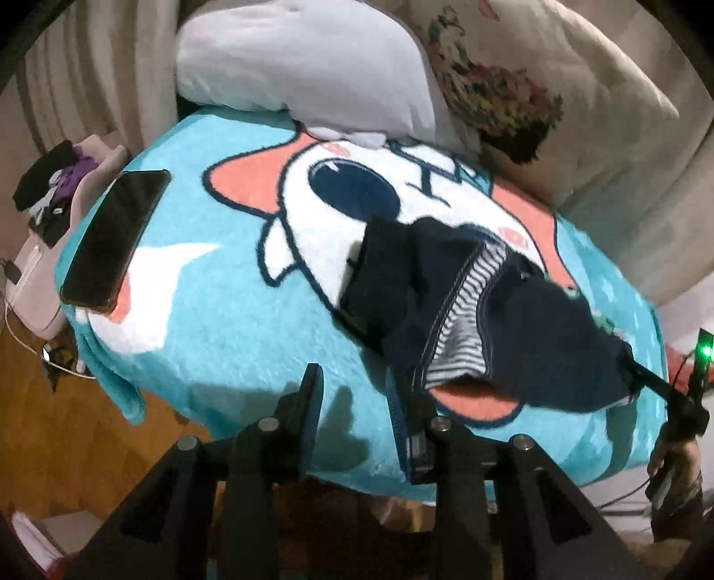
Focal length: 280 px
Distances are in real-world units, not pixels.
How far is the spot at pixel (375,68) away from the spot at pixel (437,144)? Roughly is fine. Around 15 centimetres.
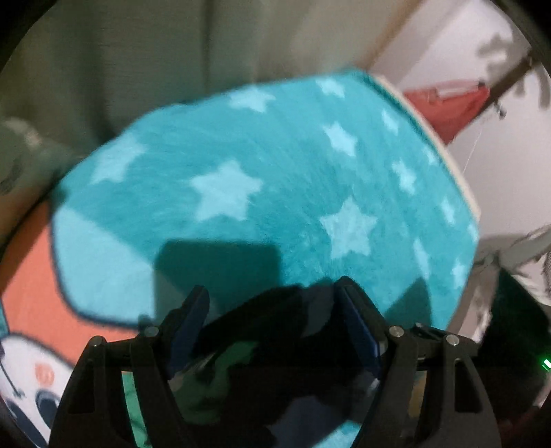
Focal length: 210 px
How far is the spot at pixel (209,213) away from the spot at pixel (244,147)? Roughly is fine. Around 7 centimetres.
